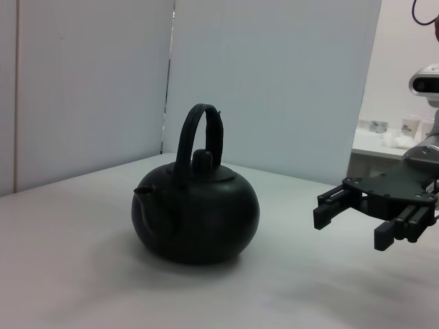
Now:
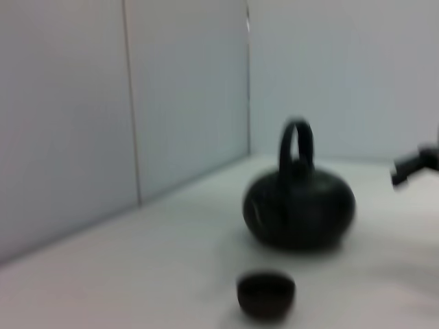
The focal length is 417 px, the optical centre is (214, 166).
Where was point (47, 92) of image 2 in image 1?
out of view
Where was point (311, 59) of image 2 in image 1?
[235, 59]
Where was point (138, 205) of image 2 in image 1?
[12, 194]
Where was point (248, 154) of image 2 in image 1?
[159, 154]
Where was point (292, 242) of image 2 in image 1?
[183, 253]
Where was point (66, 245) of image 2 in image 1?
out of view
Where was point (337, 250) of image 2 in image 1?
[234, 265]
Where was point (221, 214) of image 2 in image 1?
[110, 214]
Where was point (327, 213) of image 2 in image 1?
[227, 221]
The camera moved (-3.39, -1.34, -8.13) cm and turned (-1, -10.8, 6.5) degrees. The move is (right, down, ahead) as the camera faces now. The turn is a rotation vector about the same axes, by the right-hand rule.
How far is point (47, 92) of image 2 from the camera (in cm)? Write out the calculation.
In image 1: out of view, so can't triangulate
Depth ≈ 52.3 cm
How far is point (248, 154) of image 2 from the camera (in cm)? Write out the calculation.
In image 1: (159, 154)
Lens distortion: small
With the camera's turn undone = (159, 154) rotated by (1, 10.8, -6.5) degrees = (236, 149)
Disparity in x = 236 - 248 = -12 px
Pixels from centre = 236 - 214 = 22 px
Depth = (focal length * move right - pixels from centre * move ahead) / disparity = (417 * (-3.39) - 22 * (-8.13)) / (-12) = (-1413.63 - (-178.86)) / (-12) = -1234.77 / (-12) = 102.9 cm
